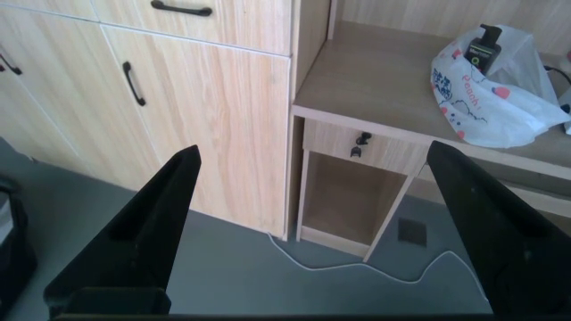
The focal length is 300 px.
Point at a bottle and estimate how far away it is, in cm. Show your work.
Position in the image: (483, 52)
Edges: (472, 40), (497, 54)
Apparent size = sqrt((497 - 472)^2 + (54 - 40)^2) = 29 px
True size: about 5.8 cm
Depth = focal length * true size / apparent size = 300 * 5.8 / 29 = 60.0 cm
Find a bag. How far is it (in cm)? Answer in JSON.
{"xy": [500, 110], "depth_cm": 51.9}
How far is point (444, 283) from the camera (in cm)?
104.2
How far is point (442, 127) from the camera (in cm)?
58.8
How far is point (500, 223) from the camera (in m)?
0.085
